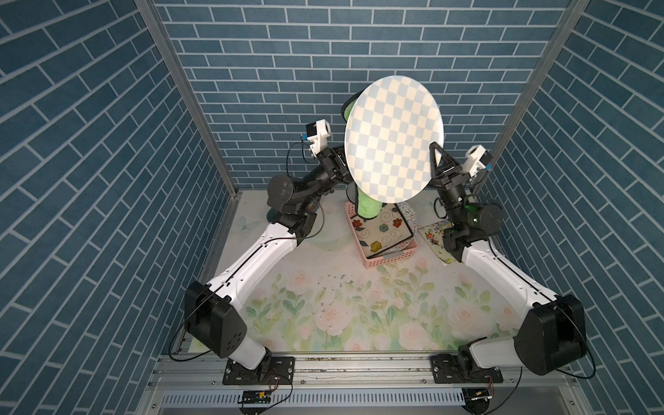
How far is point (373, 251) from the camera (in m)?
0.983
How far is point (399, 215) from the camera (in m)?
1.012
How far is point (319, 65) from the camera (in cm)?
83.3
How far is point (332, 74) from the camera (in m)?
0.857
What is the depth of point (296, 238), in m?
0.542
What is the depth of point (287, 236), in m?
0.522
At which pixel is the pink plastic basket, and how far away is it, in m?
(402, 250), 0.941 m
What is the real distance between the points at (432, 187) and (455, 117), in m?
0.530
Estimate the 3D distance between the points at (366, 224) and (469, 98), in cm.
60.9
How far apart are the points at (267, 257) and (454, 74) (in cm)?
85.0
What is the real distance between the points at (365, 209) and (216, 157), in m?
0.811
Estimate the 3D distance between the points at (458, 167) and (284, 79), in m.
0.657
